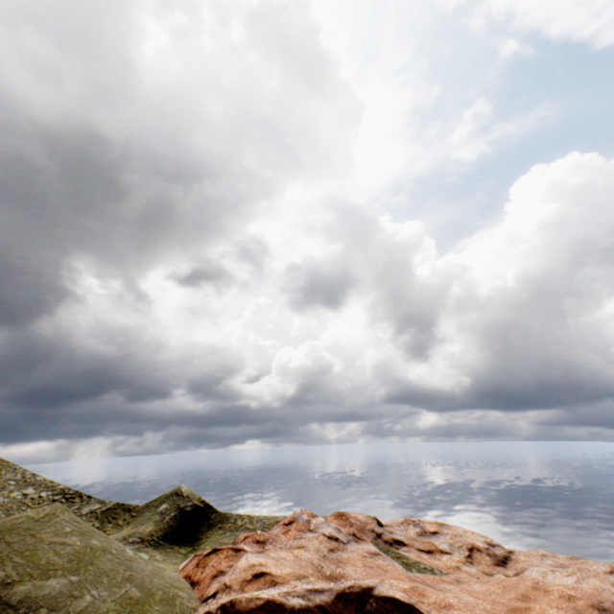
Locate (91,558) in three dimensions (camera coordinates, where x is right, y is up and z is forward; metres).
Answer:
(-10.66, -12.46, 15.20)

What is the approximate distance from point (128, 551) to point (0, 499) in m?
28.8

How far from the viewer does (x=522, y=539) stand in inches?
2640

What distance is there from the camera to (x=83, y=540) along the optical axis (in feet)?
52.3

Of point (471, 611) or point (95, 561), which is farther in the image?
point (471, 611)

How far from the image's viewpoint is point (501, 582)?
86.2ft

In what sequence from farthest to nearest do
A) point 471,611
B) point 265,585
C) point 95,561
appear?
point 471,611 > point 265,585 > point 95,561

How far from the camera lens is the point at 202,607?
1583 centimetres

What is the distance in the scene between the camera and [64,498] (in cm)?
3659

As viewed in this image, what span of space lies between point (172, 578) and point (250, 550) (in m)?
5.02

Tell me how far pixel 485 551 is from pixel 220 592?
1257 inches

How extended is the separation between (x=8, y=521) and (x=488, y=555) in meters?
42.1

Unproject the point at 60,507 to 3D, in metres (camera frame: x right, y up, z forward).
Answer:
(-13.91, -11.36, 17.36)

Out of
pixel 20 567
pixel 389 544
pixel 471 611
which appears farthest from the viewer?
pixel 389 544

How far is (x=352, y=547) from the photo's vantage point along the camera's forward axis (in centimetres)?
2622

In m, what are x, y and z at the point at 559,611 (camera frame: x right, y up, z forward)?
(17.67, -21.29, 21.45)

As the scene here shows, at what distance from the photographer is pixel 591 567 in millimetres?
29609

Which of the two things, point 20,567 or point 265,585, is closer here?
point 20,567

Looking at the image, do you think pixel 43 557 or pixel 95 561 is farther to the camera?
pixel 95 561

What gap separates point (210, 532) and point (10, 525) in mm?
20736

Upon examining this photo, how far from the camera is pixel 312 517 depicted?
28250 mm

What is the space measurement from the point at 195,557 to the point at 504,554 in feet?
110

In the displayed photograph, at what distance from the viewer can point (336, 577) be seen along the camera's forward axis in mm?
20703
